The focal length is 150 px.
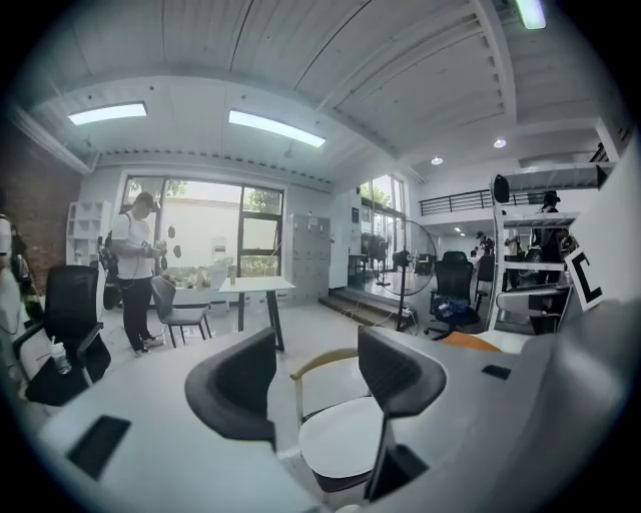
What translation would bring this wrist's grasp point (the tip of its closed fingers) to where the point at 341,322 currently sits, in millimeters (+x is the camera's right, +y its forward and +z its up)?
(354, 2572, -1247)

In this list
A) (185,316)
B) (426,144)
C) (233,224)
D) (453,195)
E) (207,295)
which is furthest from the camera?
(453,195)

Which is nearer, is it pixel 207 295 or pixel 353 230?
pixel 207 295

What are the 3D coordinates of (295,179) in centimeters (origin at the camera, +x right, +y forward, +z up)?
(-67.5, 377.2, 191.4)

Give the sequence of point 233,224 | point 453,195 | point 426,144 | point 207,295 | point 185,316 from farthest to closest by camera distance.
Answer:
1. point 453,195
2. point 233,224
3. point 207,295
4. point 426,144
5. point 185,316

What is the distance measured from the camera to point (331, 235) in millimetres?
4056

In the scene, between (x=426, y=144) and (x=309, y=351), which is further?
(x=426, y=144)

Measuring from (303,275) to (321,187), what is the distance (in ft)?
8.296

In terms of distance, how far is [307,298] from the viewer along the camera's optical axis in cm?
366.7

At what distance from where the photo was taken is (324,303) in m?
3.644

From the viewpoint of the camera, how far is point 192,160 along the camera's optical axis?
2407 mm

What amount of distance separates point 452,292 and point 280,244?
3.903 meters

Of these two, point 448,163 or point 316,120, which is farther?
point 448,163

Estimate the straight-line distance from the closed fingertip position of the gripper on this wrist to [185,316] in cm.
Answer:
215.7

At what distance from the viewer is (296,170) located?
3615 mm

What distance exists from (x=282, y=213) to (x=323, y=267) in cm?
179.3

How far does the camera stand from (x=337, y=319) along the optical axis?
2.803 meters

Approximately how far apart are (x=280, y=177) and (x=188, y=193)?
90.33 inches

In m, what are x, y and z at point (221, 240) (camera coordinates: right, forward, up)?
(-2.047, 2.807, 0.235)

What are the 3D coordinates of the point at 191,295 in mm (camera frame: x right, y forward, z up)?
(-2813, 2659, -928)

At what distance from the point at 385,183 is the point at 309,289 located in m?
6.140

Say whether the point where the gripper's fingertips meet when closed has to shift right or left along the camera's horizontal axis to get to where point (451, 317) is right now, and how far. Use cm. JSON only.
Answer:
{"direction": "right", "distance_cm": 165.6}

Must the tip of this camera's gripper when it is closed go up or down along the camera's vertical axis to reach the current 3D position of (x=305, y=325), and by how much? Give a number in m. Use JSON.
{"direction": "down", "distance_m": 1.223}

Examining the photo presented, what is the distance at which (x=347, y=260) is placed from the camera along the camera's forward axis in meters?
4.343

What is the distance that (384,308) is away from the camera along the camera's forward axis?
277.8 centimetres

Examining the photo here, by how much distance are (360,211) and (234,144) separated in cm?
437.7

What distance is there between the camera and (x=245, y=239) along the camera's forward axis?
361.1cm
